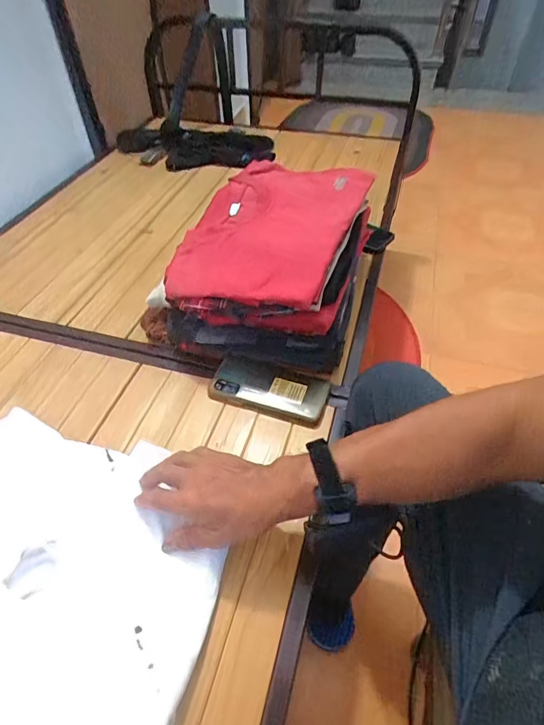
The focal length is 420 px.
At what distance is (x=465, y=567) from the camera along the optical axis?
0.419m

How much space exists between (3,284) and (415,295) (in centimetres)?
102.9

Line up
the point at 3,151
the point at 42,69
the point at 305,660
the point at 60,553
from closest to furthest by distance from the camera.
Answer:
the point at 60,553 → the point at 305,660 → the point at 42,69 → the point at 3,151

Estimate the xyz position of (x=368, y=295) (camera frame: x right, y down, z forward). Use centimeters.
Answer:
(26.9, -18.8, 118.3)

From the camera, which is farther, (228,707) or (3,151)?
(3,151)

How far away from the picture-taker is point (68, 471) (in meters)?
0.511

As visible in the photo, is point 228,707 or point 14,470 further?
point 14,470

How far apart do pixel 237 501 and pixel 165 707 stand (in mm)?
171

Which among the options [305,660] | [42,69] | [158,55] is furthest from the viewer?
[158,55]

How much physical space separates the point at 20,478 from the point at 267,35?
210.8 centimetres

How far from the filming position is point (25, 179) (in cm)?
112.4

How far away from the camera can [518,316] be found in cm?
132.2

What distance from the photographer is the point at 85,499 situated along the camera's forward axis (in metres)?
0.487

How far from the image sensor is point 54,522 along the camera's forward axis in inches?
18.48

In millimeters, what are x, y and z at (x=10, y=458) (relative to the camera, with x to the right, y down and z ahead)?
(-322, 118, 519)

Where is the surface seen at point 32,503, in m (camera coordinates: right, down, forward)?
(-0.275, 0.162, 0.484)

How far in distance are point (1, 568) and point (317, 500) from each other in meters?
0.336

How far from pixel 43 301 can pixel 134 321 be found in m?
0.190

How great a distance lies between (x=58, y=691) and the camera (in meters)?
0.360

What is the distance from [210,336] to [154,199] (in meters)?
0.562

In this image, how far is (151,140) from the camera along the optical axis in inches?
44.93

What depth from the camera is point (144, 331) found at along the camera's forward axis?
26.83 inches
